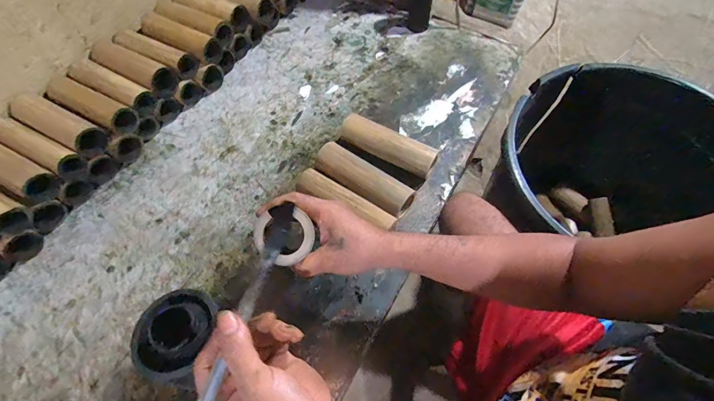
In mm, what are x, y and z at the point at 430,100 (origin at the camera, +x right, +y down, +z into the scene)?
(149, -204, 717)

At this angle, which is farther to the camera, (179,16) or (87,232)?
(179,16)

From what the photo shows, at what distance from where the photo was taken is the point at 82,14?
0.667 metres

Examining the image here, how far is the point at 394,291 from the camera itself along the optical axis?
0.521 metres

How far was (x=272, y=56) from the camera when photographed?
2.646 feet

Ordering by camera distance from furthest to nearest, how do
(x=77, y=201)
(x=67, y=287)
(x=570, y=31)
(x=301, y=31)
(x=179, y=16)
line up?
(x=570, y=31) → (x=301, y=31) → (x=179, y=16) → (x=77, y=201) → (x=67, y=287)

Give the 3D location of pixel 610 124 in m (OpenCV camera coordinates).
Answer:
(0.586, -0.176, 0.808)

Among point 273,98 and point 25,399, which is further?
point 273,98

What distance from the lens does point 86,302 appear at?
0.537m

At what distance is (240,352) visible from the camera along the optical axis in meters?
0.269

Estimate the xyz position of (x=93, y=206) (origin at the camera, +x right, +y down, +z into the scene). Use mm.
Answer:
(-471, 10, 626)

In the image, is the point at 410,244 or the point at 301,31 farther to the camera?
the point at 301,31

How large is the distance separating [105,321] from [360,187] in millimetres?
432

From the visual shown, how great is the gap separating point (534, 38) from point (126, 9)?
48.25 inches

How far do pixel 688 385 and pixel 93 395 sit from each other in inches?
24.25

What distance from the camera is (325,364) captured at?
1.551 ft

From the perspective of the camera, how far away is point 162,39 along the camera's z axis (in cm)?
72.0

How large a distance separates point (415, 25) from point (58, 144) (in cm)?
77.8

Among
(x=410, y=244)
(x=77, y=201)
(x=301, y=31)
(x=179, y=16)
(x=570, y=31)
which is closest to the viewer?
(x=410, y=244)

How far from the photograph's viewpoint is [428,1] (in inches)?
31.21

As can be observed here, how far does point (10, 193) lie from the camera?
568mm

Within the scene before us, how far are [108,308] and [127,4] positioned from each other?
612mm

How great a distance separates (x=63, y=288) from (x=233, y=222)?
0.274m
